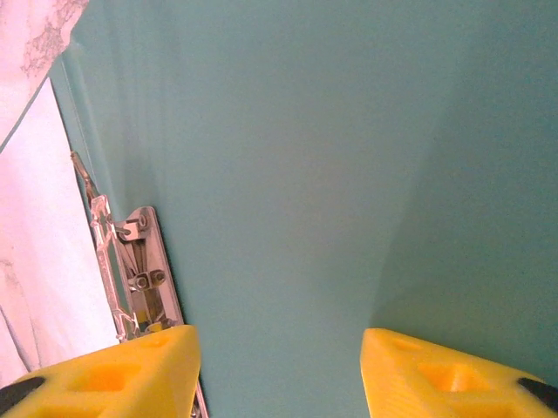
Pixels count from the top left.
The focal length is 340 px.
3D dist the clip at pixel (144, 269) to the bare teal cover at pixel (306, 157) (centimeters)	9.2
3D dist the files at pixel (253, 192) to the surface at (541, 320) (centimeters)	8.0
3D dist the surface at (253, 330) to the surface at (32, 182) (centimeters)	24.2
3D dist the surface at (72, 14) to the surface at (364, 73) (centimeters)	17.6
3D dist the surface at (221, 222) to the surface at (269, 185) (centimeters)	2.8
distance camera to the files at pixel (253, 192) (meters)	0.112
